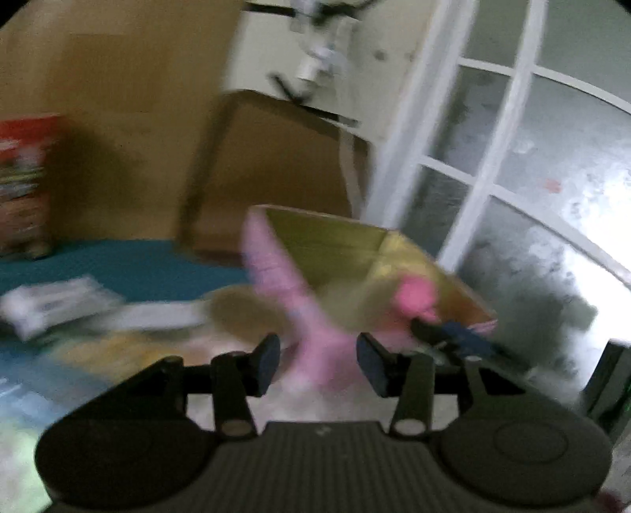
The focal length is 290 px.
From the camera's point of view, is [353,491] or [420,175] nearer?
[353,491]

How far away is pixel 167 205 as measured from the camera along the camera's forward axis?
435mm

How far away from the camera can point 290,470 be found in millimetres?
47

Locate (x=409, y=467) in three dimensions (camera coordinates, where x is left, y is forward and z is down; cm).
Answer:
(-1.8, 4.7, 3.9)

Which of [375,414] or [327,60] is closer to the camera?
[375,414]

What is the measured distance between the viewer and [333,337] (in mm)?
231

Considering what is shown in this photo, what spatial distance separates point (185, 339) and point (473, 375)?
0.831 ft

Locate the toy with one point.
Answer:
(414, 294)

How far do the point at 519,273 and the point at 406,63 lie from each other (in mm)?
524

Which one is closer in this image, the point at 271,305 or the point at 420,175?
the point at 271,305

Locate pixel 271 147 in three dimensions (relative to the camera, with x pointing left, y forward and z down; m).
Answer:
(0.088, 0.470, -0.211)

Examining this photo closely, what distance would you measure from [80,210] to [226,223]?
26.7 cm

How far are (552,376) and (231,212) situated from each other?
0.643m

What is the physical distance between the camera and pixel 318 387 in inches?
10.02

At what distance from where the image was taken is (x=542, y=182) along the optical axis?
1.261 ft

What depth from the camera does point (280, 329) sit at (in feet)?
0.791

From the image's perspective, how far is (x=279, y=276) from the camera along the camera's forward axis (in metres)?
0.309

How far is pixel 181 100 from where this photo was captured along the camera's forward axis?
1.168 ft
